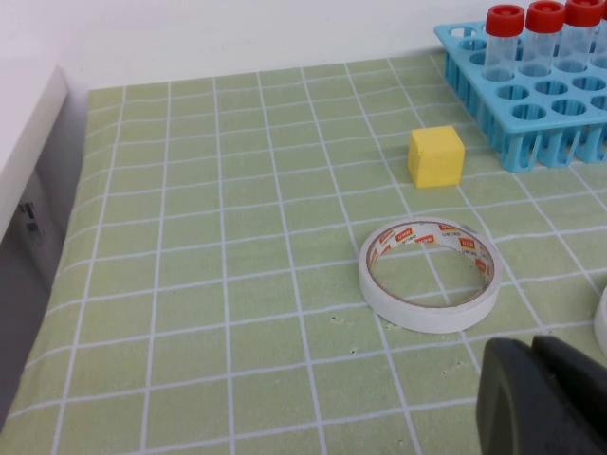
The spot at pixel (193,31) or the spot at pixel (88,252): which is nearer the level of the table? The spot at pixel (88,252).
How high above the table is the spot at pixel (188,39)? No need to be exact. Approximately 48 millimetres.
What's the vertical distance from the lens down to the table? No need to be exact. Approximately 292 millimetres.
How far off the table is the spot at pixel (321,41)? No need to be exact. Approximately 30 millimetres.
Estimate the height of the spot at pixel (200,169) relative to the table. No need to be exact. Approximately 0 millimetres.
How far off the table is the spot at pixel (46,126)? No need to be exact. Approximately 16 millimetres.
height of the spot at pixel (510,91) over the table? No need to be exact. Approximately 46 millimetres.
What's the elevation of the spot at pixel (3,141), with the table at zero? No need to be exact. Approximately 42 millimetres.
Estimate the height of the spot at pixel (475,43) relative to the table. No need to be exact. Approximately 48 millimetres.
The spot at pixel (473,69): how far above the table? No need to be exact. Approximately 51 millimetres.
